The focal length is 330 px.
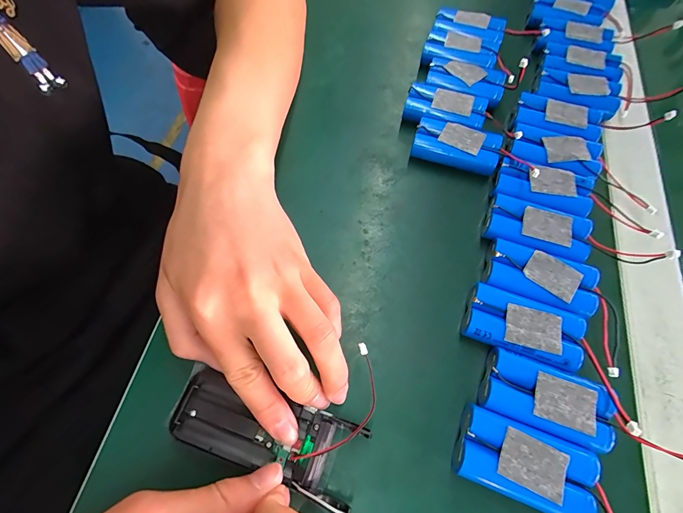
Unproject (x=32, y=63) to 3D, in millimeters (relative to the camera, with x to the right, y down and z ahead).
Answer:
(-191, -119, 203)

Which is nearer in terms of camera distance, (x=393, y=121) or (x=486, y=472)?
(x=486, y=472)

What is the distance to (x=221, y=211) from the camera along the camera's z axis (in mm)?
176

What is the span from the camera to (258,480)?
6.28 inches

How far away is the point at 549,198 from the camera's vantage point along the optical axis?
0.232 m

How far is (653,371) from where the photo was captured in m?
0.201

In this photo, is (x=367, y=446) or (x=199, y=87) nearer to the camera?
(x=367, y=446)

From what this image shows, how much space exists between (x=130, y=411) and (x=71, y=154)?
0.612ft

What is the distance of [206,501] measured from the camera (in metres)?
0.144

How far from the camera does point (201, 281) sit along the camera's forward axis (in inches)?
6.32

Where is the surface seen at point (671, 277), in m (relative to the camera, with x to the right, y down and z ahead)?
(0.209, 0.013, 0.209)

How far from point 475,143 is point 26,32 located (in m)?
0.295

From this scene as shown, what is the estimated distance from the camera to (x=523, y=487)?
162mm

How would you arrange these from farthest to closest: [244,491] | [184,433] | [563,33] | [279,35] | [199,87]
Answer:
1. [199,87]
2. [563,33]
3. [279,35]
4. [184,433]
5. [244,491]

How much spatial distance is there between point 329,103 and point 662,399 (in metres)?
0.326

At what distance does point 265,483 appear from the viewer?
0.159 m

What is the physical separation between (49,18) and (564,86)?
369 millimetres

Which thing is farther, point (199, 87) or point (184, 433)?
point (199, 87)

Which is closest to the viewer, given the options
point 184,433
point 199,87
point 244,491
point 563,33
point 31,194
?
point 244,491

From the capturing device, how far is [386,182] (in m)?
0.259

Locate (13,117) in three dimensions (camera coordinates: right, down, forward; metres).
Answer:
(-0.203, -0.085, 0.204)

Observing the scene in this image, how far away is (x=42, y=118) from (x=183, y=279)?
6.39 inches
